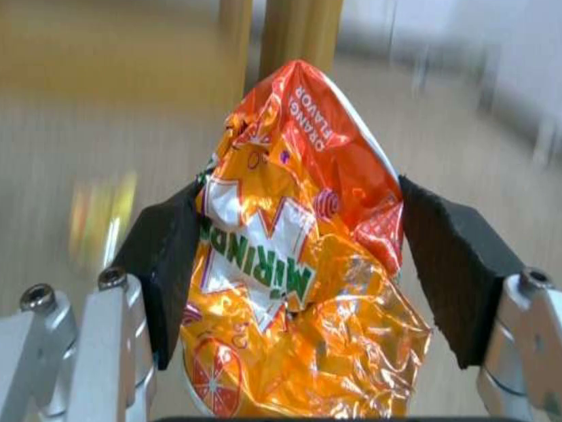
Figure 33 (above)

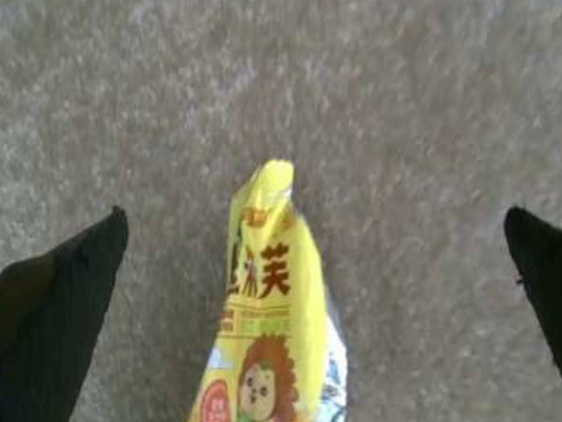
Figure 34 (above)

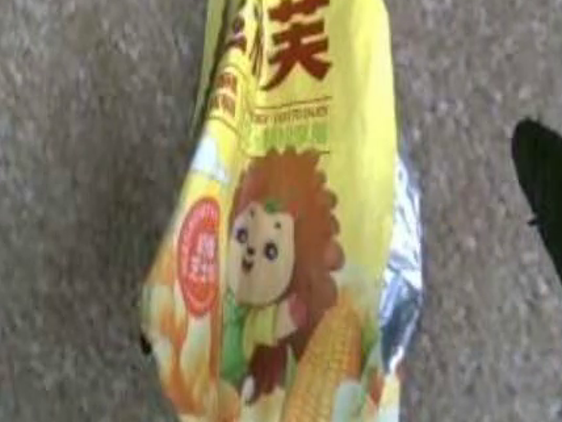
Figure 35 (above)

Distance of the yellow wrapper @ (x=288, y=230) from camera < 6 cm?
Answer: No
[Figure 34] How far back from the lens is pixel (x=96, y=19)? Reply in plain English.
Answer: Somewhere near 24.3 cm.
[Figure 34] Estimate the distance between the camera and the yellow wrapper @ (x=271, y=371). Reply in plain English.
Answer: Roughly 18.6 cm.
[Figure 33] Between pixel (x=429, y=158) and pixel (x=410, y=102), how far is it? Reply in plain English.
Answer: Straight line: 30.4 cm.
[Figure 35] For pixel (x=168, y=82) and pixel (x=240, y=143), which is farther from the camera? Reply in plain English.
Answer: Pixel (x=168, y=82) is further.
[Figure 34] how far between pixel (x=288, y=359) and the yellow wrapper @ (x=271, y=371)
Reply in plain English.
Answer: Just about 0.9 cm.
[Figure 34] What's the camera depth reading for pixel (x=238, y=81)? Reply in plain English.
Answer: Maybe 22.8 cm.
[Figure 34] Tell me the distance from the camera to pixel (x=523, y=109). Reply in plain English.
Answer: It's roughly 20.9 cm from the lens.
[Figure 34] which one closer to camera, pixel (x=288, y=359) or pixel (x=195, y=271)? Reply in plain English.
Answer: Pretty sure it's pixel (x=288, y=359).
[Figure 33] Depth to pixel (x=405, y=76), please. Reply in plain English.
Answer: Roughly 124.2 cm.
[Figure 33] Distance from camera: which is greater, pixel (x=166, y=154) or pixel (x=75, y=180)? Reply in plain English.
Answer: Pixel (x=166, y=154) is more distant.
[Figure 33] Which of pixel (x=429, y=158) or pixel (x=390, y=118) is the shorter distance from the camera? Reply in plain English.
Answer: I'd say pixel (x=429, y=158).
